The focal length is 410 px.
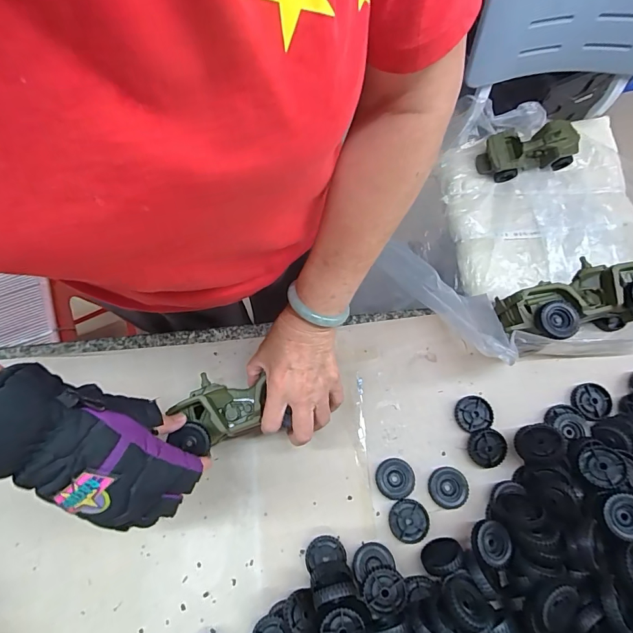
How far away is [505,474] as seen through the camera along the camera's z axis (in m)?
0.477

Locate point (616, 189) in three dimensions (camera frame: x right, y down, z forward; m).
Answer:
(0.651, -0.275, 0.882)

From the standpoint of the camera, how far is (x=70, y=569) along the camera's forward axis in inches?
17.84

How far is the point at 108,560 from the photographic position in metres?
0.455

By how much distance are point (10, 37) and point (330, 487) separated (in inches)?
18.33

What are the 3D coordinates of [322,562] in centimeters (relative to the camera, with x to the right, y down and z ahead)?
(0.6, 27.0, 44.6)

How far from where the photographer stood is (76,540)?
0.459 metres

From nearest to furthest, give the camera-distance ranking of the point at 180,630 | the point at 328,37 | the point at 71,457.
1. the point at 328,37
2. the point at 71,457
3. the point at 180,630

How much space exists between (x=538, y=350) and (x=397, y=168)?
1.083ft

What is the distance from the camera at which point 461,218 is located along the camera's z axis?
0.849 meters

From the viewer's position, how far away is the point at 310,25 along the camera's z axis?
0.170 meters

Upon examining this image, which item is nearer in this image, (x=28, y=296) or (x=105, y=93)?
(x=105, y=93)

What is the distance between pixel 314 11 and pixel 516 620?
1.730 ft

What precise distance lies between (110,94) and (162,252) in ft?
0.319

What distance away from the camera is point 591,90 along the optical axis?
1348 mm

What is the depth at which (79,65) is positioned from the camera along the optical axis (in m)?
0.145

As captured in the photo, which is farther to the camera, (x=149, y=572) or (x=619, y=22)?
(x=619, y=22)

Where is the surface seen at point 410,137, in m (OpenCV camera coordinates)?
(0.070, -0.134, 0.305)

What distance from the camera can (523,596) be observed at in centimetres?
40.8

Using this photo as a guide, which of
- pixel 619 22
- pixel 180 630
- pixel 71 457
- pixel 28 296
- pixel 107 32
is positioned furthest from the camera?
pixel 28 296

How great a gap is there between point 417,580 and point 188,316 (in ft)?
1.373

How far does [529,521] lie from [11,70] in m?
0.514

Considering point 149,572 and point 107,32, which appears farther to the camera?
point 149,572
